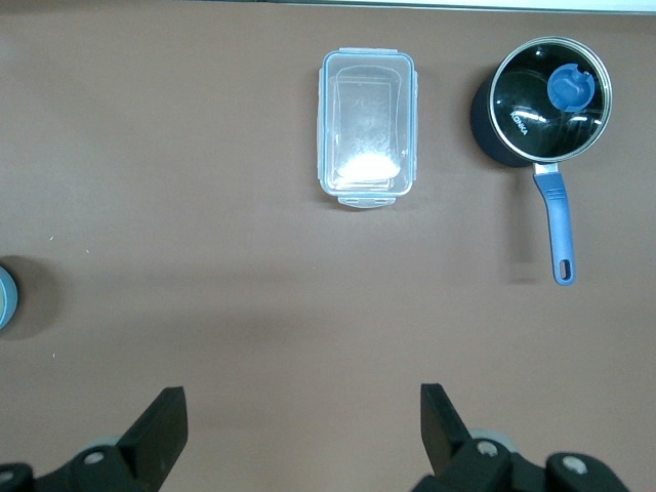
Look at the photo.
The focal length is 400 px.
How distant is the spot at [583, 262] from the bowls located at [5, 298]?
roughly 89.2 centimeters
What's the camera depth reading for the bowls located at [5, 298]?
roughly 56.9 centimeters
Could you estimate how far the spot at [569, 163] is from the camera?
roughly 63.7 centimeters
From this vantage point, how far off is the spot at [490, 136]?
roughly 58.6 centimeters
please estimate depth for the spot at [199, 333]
roughly 63.4 centimeters
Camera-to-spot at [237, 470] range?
roughly 64.8 centimeters
